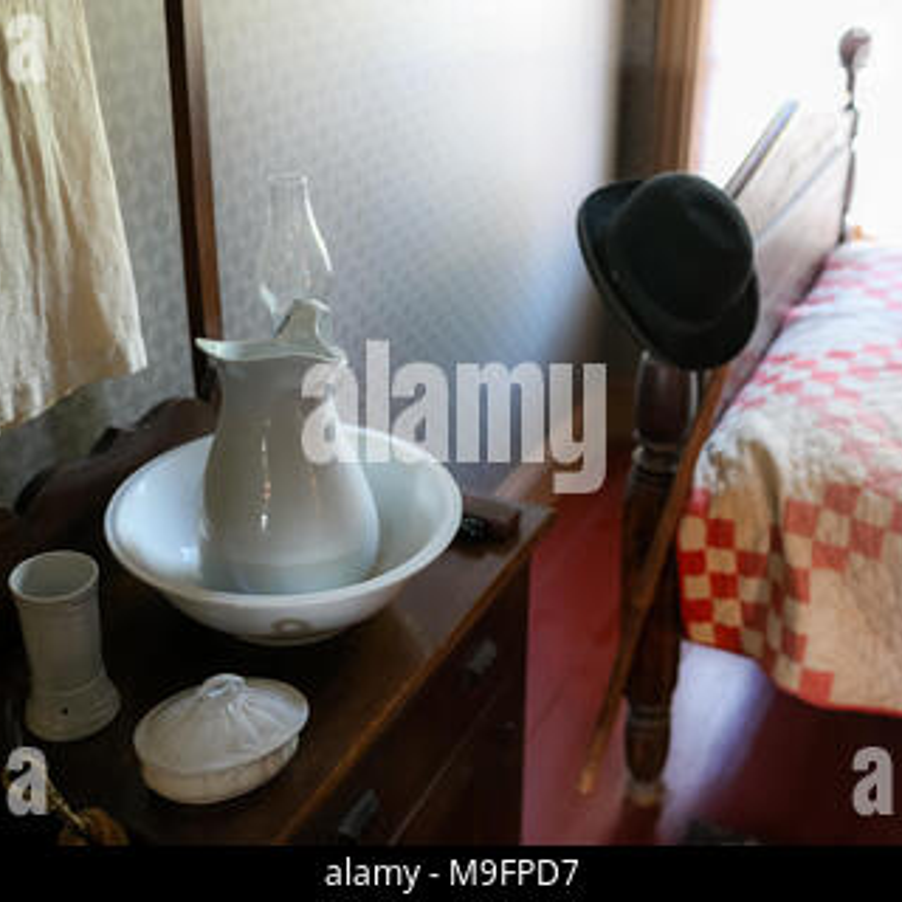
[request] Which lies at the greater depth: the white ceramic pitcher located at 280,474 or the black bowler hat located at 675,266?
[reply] Of the white ceramic pitcher located at 280,474 and the black bowler hat located at 675,266, the one farther from the camera is the black bowler hat.
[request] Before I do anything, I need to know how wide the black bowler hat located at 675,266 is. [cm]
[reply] Edge to edge, the black bowler hat located at 675,266 spans 24.1 cm.
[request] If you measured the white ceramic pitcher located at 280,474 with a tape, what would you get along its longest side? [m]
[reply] Judging from the image, the white ceramic pitcher located at 280,474 is about 0.273 m long.
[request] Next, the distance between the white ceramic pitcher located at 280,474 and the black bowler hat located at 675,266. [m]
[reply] The Euclidean distance from the white ceramic pitcher located at 280,474 to the black bowler hat located at 675,266 measures 0.581 m.
